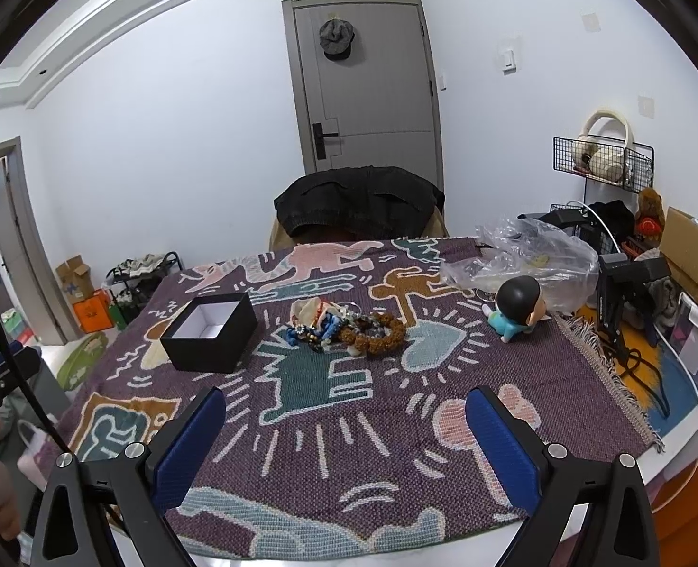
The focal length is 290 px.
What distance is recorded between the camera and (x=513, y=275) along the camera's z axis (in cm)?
36.7

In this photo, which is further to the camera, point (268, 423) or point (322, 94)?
point (322, 94)

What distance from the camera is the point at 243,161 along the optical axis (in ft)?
5.475

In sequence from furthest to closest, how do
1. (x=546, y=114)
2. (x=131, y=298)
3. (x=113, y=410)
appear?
(x=131, y=298)
(x=546, y=114)
(x=113, y=410)

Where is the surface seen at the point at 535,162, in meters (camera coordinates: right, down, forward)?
(0.688, -0.463, 0.858)

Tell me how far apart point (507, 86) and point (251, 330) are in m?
1.266

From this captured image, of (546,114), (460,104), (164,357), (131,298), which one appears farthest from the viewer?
(131,298)

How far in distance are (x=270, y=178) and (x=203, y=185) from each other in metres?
0.462

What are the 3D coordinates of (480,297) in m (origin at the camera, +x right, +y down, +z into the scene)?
(0.220, 0.020, 0.454)

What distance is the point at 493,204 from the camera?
124.8cm

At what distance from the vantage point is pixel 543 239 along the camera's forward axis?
40.4 cm

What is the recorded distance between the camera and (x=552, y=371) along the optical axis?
28.4cm

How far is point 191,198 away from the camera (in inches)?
67.93

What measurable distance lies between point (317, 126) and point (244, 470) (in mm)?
1805

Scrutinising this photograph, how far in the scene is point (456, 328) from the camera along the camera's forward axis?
15.35 inches

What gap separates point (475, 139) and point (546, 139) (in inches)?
22.22

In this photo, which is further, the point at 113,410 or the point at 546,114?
the point at 546,114

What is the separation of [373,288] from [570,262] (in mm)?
333

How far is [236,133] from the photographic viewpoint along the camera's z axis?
62.30 inches

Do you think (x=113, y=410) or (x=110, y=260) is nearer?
(x=113, y=410)

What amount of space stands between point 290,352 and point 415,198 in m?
0.603

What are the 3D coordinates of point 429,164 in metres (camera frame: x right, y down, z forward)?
(0.531, -0.798, 1.781)

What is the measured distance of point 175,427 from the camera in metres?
0.074
